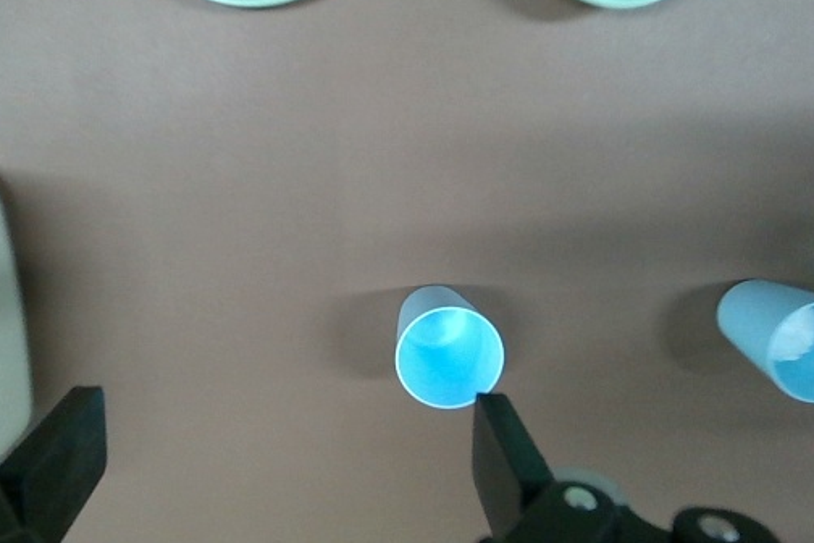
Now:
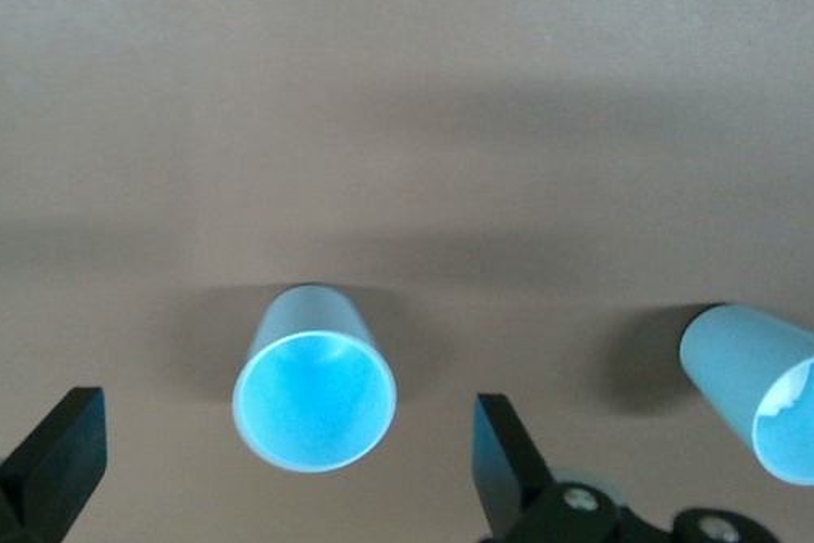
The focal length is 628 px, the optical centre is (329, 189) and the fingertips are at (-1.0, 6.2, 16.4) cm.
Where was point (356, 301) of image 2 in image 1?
[468, 295]
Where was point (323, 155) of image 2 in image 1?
[435, 190]
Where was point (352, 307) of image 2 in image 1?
[465, 300]
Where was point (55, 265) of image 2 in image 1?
[250, 284]
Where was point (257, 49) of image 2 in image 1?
[383, 122]
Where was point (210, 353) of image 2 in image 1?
[363, 341]
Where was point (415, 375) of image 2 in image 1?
[515, 350]
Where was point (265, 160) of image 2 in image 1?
[394, 198]
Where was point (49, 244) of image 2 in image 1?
[246, 269]
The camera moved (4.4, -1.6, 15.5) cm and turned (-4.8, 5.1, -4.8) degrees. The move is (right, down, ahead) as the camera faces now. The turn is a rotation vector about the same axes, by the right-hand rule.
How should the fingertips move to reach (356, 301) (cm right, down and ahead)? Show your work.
In image 1: (468, 295)
Lens distortion: small
Without the rotation = (468, 295) rotated by (4.8, -5.1, 4.8) degrees = (402, 249)
Disparity in y = 249 - 301 = -52 px
Pixels from centre = 249 - 189 = 60 px
Depth = (focal length × move down - pixels from centre × move ahead) / disparity = (628 × (-1.6) - 60 × 15.5) / (-52) = (-1004.8 - 930) / (-52) = -1934.8 / (-52) = 37.2 cm
Right of the camera = (x - centre x) × depth / focal length = (356 - 329) × 37.2 / 628 = 1.6 cm
Down from the camera = (y - centre y) × depth / focal length = (301 - 189) × 37.2 / 628 = 6.6 cm
Offset = (right, down, depth) - fingertips = (1.6, 6.6, 37.2) - (-1.0, 6.2, 16.4) = (2.6, 0.4, 20.8) cm
Would the fingertips close on that exact spot? no
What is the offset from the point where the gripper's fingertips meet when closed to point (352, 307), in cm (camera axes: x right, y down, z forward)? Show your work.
In image 1: (465, 300)
Lens distortion: small
Without the rotation = (465, 300) rotated by (4.8, -5.1, 4.8) degrees = (399, 254)
Disparity in y = 254 - 307 = -53 px
Pixels from centre = 254 - 189 = 65 px
Depth = (focal length × move down - pixels from centre × move ahead) / disparity = (628 × (-1.6) - 65 × 15.5) / (-53) = (-1004.8 - 1007.5) / (-53) = -2012.3 / (-53) = 38.0 cm
Right of the camera = (x - centre x) × depth / focal length = (352 - 329) × 38.0 / 628 = 1.4 cm
Down from the camera = (y - centre y) × depth / focal length = (307 - 189) × 38.0 / 628 = 7.1 cm
Offset = (right, down, depth) - fingertips = (1.4, 7.1, 38.0) - (-1.0, 6.2, 16.4) = (2.4, 0.9, 21.6) cm
Would the fingertips close on that exact spot? no
